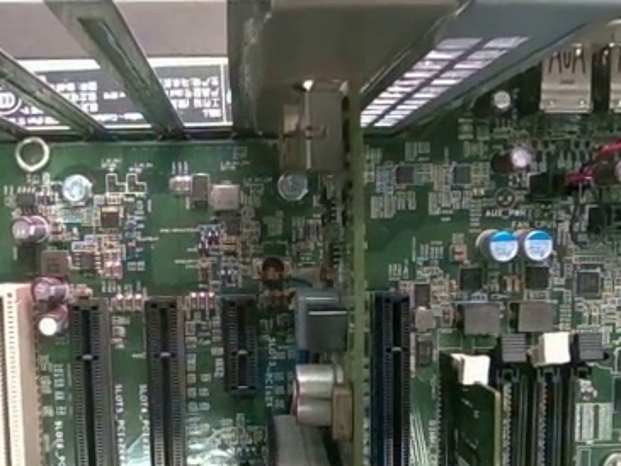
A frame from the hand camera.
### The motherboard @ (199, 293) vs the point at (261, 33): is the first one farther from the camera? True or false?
True

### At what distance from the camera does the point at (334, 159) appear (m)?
0.130 meters

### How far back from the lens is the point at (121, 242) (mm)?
180 millimeters

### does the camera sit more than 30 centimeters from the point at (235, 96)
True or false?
False

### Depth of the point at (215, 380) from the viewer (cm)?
18.3 centimeters

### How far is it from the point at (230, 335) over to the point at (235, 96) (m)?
0.072 meters

